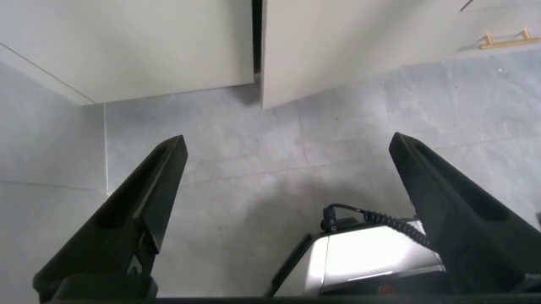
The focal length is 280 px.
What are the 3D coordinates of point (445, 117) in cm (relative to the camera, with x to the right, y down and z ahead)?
(53.7, -11.9, 82.6)

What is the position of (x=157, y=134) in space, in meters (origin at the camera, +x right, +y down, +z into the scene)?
(-0.313, -0.062, 0.772)

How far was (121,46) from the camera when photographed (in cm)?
47.9

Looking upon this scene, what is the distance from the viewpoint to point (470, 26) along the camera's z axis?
1.951 ft

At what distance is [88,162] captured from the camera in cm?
67.1

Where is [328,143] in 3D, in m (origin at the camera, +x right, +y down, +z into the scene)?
(0.171, -0.039, 0.791)

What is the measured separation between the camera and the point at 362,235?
1.635 feet

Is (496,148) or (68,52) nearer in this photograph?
(68,52)

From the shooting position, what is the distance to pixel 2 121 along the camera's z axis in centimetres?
45.7

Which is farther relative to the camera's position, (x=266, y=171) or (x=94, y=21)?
(x=266, y=171)

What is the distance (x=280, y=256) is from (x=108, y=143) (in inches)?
22.14

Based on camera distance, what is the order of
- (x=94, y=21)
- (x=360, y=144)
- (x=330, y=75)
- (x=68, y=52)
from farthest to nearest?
(x=360, y=144), (x=330, y=75), (x=68, y=52), (x=94, y=21)

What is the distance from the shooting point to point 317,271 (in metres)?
0.498

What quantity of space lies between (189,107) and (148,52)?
0.287m

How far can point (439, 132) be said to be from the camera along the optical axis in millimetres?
813

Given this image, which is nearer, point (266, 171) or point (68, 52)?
point (68, 52)

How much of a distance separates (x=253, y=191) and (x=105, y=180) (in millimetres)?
400

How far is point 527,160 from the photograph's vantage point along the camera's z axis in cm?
80.9

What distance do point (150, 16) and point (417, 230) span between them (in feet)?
1.930

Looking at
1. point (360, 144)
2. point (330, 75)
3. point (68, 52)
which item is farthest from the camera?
point (360, 144)

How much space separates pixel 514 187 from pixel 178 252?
3.182 feet

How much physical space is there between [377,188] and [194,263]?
534 millimetres

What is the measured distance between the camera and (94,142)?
70.1 cm
